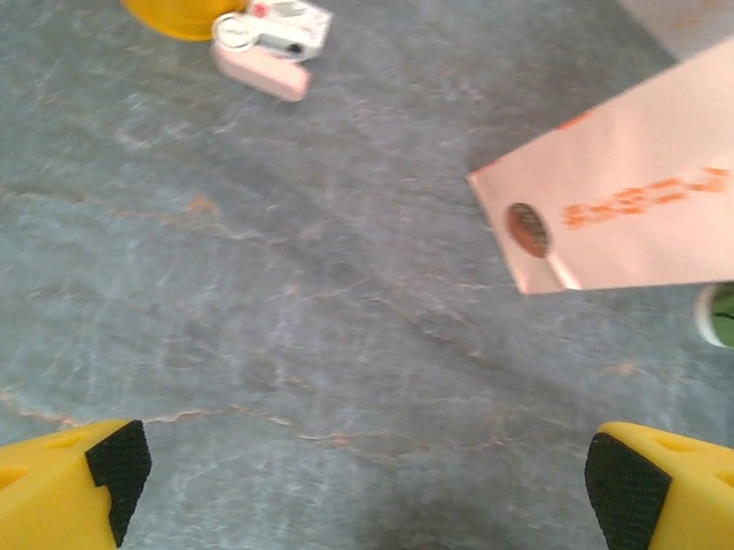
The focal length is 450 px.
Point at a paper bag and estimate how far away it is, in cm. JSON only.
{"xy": [617, 199], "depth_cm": 26.0}
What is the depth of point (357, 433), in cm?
30.9
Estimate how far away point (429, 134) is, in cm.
36.4
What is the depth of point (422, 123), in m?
0.36
